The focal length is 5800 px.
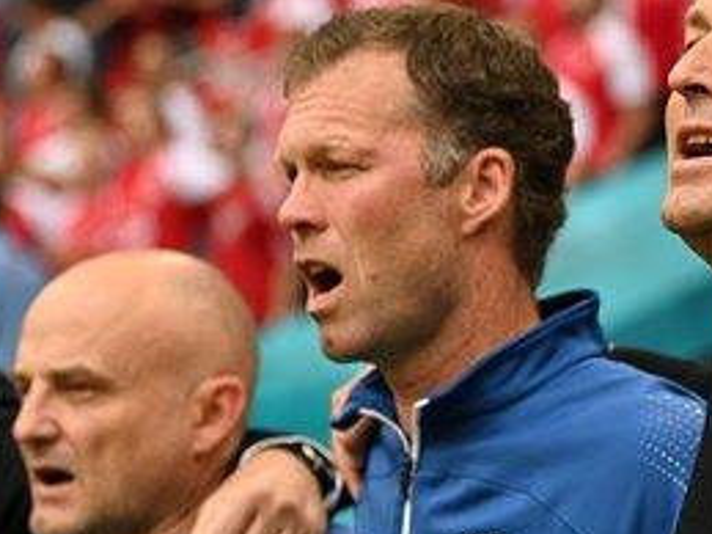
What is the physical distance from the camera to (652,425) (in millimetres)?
5779

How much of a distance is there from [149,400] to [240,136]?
1834 centimetres

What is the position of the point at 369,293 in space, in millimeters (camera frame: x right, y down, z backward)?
(14, 26, -5871)

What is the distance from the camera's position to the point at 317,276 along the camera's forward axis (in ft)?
19.4

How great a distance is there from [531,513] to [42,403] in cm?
119

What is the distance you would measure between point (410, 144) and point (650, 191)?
15819 mm

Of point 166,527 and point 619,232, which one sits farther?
point 619,232

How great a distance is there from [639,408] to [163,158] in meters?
19.7

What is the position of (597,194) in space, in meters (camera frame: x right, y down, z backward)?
(0.93, -0.28, -22.32)

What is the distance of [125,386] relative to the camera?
670 cm

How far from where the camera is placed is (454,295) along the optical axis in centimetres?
595

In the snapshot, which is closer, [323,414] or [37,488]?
[37,488]

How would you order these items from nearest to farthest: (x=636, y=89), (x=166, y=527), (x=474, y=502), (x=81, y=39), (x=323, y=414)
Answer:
(x=474, y=502) → (x=166, y=527) → (x=323, y=414) → (x=636, y=89) → (x=81, y=39)

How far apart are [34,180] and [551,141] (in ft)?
65.8

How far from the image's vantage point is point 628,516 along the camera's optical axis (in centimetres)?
562

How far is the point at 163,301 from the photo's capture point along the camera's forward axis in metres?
6.77

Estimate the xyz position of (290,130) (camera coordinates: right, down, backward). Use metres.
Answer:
(-0.07, -0.14, -6.00)

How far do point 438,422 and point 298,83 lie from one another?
435 millimetres

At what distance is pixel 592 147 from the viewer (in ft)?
78.1

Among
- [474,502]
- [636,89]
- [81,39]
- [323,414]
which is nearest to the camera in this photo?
[474,502]

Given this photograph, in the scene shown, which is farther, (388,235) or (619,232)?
(619,232)

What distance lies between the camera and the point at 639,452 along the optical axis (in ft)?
18.8

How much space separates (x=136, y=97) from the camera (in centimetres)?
2714
